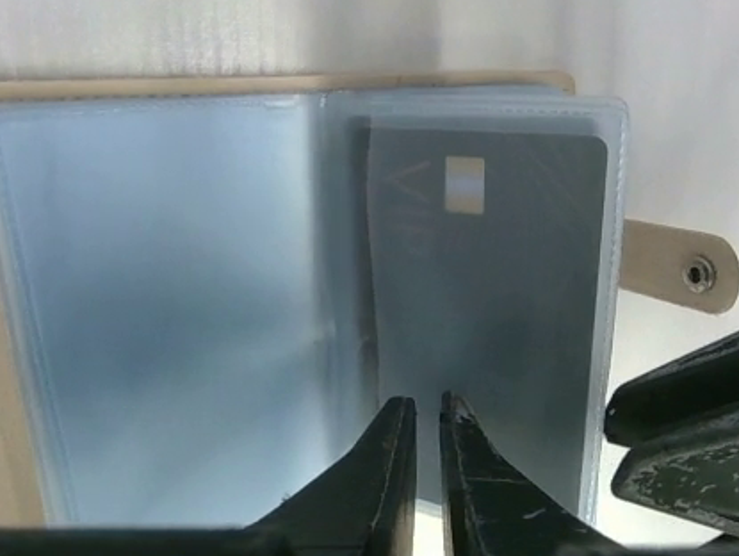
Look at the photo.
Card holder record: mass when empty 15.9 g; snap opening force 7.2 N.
Prompt: Camera-to-dark grey plastic credit card at [488, 296] range? Report lengths in centimetres.
Response: Maybe 14.1 centimetres.

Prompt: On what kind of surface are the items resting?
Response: They are resting on a plain white surface.

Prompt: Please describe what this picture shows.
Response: The picture shows an open card holder with clear plastic sleeves and a beige cover, holding a dark grey chip card in its right-hand sleeve, with dark gripper fingers at the lower edge of the view.

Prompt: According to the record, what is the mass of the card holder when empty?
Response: The mass of the card holder when empty is 15.9 g.

